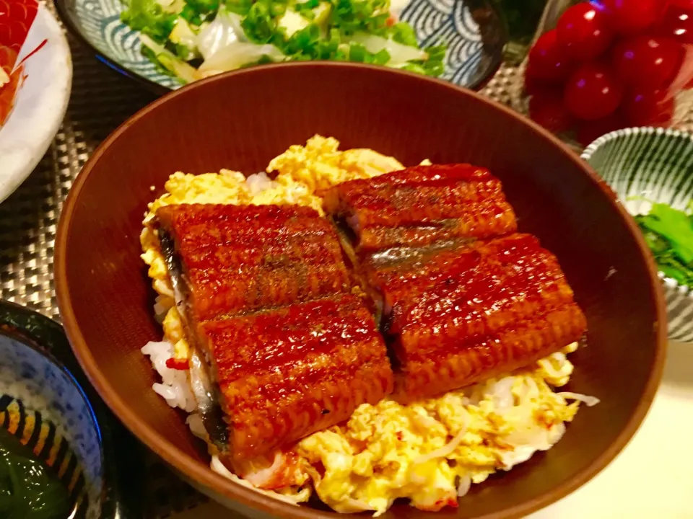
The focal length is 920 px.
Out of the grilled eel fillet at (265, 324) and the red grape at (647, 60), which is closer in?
the grilled eel fillet
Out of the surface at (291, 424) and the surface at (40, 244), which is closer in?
the surface at (291, 424)
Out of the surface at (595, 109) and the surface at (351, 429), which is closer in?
the surface at (351, 429)
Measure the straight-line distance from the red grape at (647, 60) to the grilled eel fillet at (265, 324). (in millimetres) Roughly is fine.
200 millimeters
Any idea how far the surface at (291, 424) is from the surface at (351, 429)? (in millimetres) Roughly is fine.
23 millimeters
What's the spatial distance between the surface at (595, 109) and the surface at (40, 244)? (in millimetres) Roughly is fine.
227 millimeters
